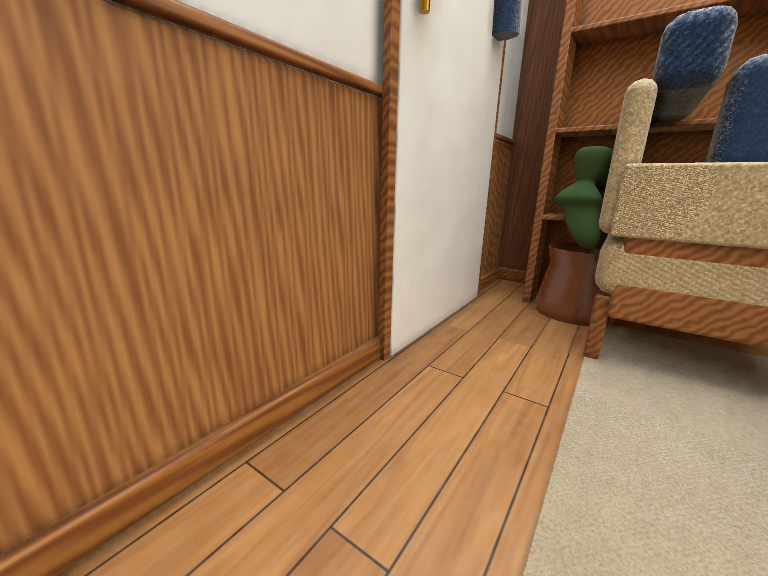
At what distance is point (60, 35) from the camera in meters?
0.449

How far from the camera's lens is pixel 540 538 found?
0.606 meters

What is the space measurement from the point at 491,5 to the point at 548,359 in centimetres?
143.3

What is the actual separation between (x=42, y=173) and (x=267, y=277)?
40.3cm

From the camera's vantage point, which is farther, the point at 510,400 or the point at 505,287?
the point at 505,287

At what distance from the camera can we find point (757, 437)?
0.866 meters

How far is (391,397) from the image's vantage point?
1.011 meters

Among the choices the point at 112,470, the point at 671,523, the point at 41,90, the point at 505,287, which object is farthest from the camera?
the point at 505,287

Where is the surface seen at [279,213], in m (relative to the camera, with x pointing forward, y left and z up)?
(0.784, 0.241, 0.172)

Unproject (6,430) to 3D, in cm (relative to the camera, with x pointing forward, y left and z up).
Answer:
(47.6, 52.9, -20.0)

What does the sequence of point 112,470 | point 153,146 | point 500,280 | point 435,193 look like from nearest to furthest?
point 153,146
point 112,470
point 435,193
point 500,280

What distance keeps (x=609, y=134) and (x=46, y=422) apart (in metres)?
2.127

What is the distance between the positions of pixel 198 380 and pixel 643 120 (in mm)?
1370

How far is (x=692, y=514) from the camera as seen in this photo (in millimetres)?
657

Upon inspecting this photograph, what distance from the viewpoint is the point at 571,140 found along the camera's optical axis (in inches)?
67.30

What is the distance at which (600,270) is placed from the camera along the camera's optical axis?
116.8cm

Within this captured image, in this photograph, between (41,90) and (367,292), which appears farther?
(367,292)

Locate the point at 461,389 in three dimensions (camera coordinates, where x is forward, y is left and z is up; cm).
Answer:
(105.7, -24.1, -31.6)

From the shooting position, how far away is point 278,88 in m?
0.724

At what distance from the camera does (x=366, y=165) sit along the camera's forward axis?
39.58 inches

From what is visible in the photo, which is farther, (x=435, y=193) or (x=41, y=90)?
(x=435, y=193)

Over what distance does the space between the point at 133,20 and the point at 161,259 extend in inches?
14.22

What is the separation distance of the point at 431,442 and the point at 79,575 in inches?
26.61
